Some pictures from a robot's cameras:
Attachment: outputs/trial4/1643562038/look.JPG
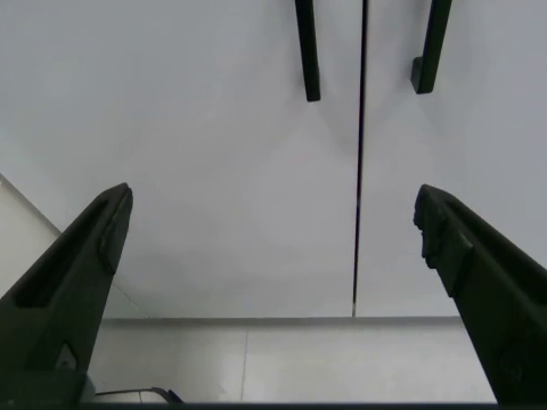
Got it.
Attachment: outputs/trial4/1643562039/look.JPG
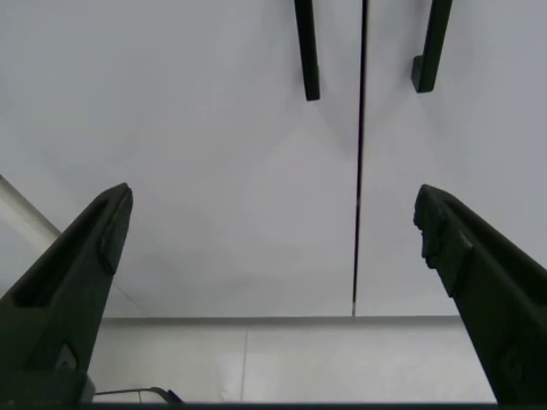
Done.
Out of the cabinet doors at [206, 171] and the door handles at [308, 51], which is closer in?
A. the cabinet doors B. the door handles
B
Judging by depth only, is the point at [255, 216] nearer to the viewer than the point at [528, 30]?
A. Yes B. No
B
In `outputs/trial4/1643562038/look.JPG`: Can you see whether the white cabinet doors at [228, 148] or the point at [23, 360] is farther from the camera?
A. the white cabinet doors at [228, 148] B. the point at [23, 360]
A
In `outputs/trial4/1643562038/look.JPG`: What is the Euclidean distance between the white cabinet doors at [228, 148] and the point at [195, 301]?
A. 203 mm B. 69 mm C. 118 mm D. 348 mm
D
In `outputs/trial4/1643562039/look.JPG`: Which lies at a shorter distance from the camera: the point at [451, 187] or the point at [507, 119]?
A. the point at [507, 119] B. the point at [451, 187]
A
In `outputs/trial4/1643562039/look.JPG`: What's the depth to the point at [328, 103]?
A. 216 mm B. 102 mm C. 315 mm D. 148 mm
C
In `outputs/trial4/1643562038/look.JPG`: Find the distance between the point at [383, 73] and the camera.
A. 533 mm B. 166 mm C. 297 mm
C
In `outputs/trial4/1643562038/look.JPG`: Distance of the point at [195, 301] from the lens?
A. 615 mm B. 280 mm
A
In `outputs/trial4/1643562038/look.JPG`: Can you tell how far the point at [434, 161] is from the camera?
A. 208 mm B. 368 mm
B
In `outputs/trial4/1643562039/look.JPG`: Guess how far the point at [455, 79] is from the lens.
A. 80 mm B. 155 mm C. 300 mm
C
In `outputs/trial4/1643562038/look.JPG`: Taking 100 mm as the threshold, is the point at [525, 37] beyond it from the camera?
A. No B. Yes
B
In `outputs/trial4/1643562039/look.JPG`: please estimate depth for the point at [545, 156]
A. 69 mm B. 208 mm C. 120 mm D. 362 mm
D
